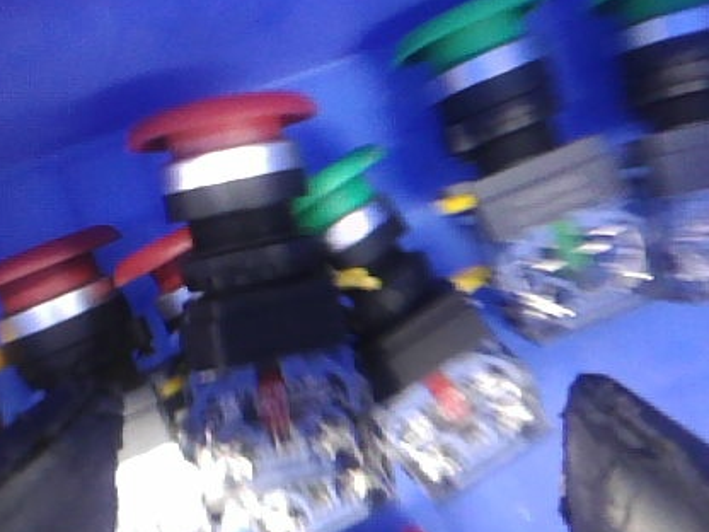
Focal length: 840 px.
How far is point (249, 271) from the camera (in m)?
0.154
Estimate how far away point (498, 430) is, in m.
0.179
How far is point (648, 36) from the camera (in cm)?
19.0
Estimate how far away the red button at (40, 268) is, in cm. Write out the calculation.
True span ≈ 1.2 cm
Edge pixels: (32, 247), (53, 298)
Span in the image = √((53 − 32)² + (298 − 247)²) = 55 px
Depth = focal length × true span ÷ span in the image = 840 × 1.2 ÷ 55 = 18.3 cm
